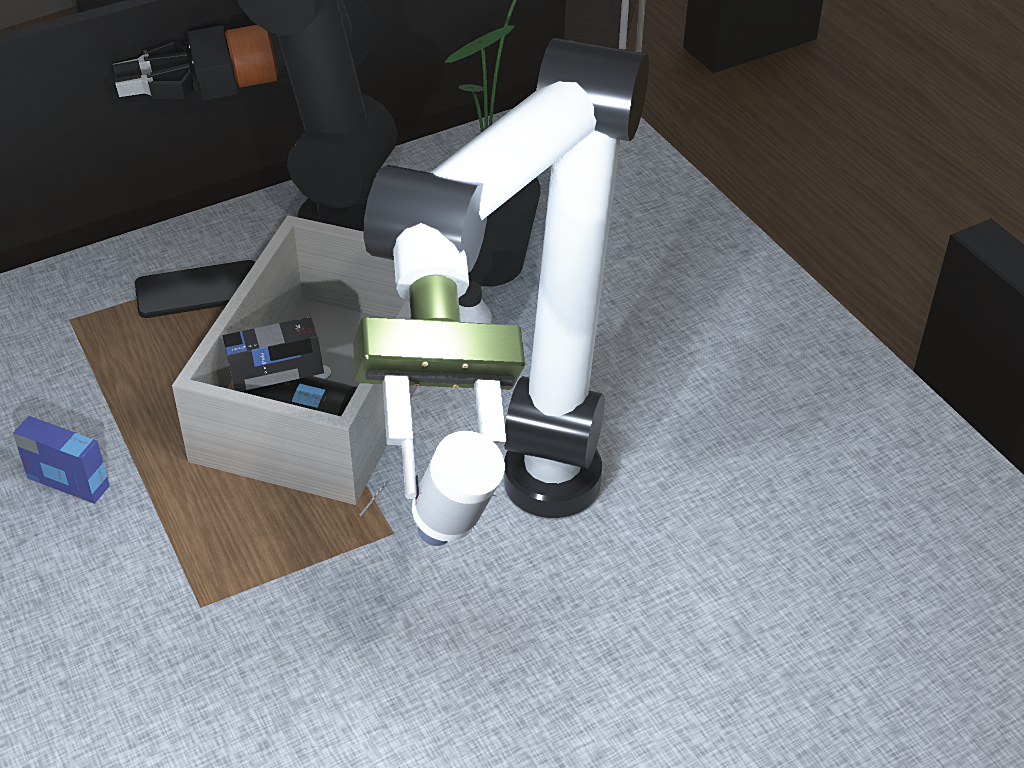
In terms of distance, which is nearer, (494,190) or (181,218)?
(494,190)

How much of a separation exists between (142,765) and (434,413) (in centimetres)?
52.5

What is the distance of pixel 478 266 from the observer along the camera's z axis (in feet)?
6.170

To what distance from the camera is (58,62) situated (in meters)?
1.917

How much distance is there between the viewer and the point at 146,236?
6.478 ft

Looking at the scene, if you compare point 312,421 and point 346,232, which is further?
point 346,232

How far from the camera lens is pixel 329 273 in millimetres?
1841

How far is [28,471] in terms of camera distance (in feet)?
5.472

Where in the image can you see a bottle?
[457, 487]

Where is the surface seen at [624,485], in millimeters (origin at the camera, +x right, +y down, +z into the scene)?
(123, 111, 1680)

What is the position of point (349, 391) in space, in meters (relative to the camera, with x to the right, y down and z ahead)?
(-0.176, 0.008, 1.661)

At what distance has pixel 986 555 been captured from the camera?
1.615 m

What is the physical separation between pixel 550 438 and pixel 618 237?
19.04 inches

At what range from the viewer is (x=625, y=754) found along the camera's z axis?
1.442 meters

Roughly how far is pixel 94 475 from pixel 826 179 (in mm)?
2184

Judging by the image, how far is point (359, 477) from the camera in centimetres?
164.6

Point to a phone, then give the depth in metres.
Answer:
(189, 288), 1.890 metres

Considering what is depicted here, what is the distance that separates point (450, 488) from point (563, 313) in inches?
15.84

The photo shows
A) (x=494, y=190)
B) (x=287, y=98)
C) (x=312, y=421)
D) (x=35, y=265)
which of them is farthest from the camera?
(x=287, y=98)
